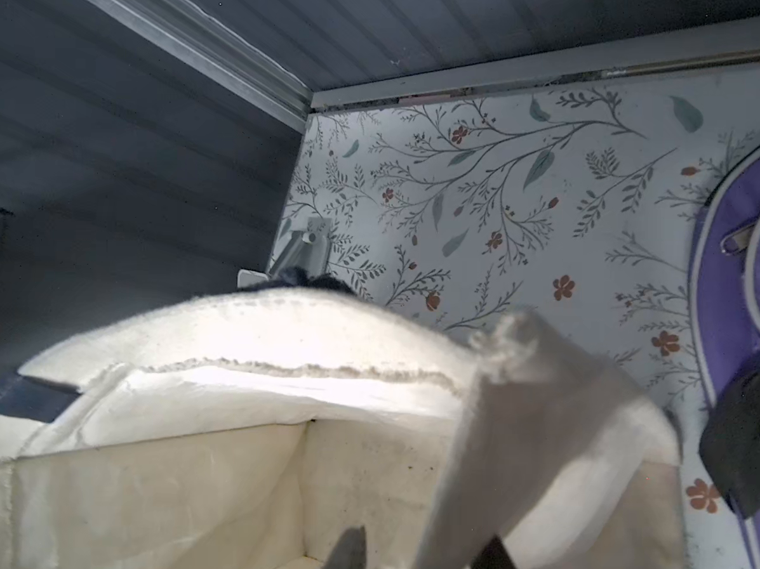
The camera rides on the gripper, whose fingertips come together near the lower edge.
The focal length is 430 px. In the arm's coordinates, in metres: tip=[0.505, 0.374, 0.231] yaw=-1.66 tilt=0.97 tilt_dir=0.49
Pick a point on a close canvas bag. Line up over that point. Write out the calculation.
Close canvas bag: pixel (164, 471)
Going straight down, the gripper lands at: (649, 493)
Offset right in the image ≈ -0.247 m
Offset up in the image ≈ 0.008 m
Image right, in the arm's axes = (cos(yaw), sin(yaw)) = (cos(-1.66), sin(-1.66)) = (-0.089, -0.996)
Image up, in the arm's axes = (-sin(yaw), cos(yaw)) = (0.996, -0.089)
Move = offset right × image right + offset up × image up = -0.247 × (-0.089, -0.996) + 0.008 × (0.996, -0.089) = (0.030, 0.245) m
Goal = tip + move = (0.505, 0.374) + (0.030, 0.245) = (0.535, 0.619) m
Distance to move = √(0.030² + 0.245²) = 0.247 m
Lined up before moving (within 0.02 m)? 0.247 ≥ 0.02, so no
